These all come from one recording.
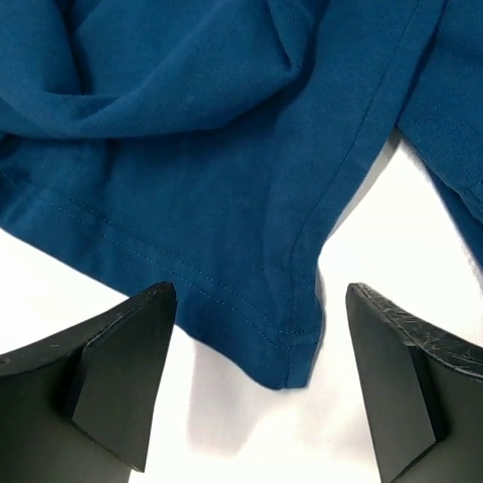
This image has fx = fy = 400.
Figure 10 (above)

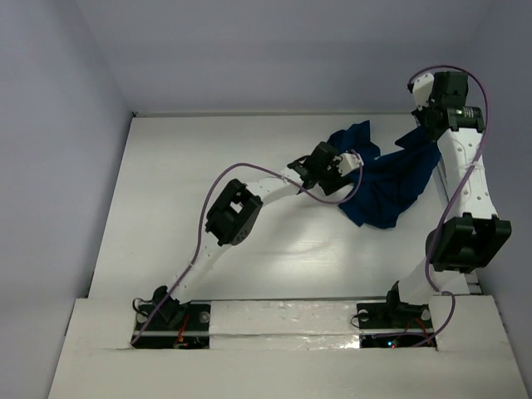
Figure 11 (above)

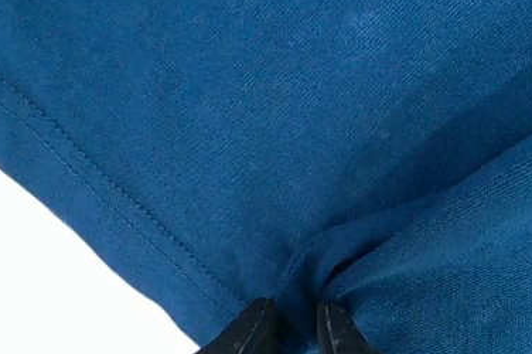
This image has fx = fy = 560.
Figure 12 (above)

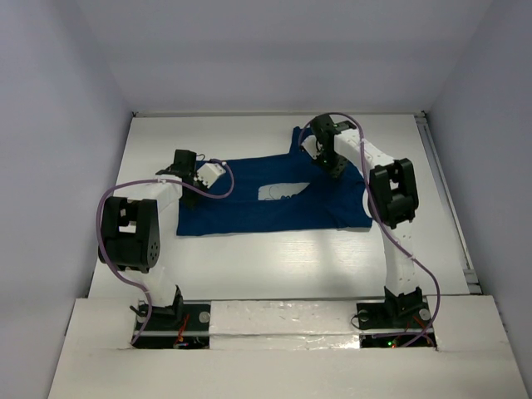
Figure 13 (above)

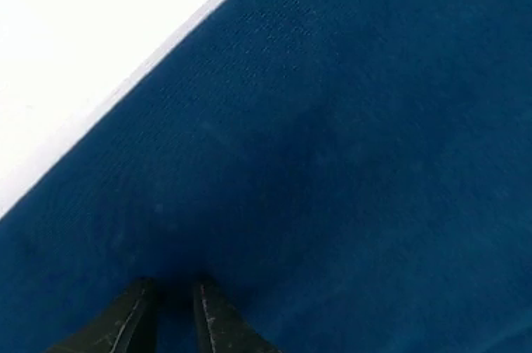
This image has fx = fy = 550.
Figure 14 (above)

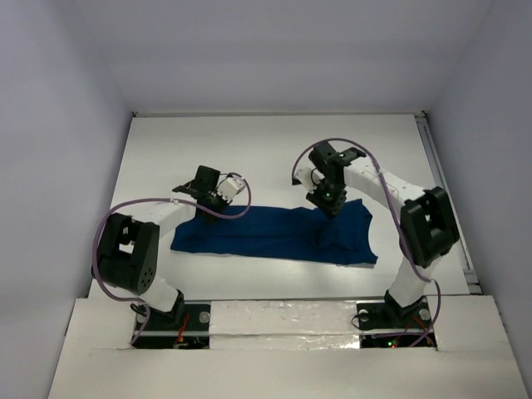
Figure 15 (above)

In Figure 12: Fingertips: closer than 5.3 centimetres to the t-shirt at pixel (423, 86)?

No.

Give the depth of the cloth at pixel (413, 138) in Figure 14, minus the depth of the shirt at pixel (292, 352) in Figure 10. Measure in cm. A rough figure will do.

-2

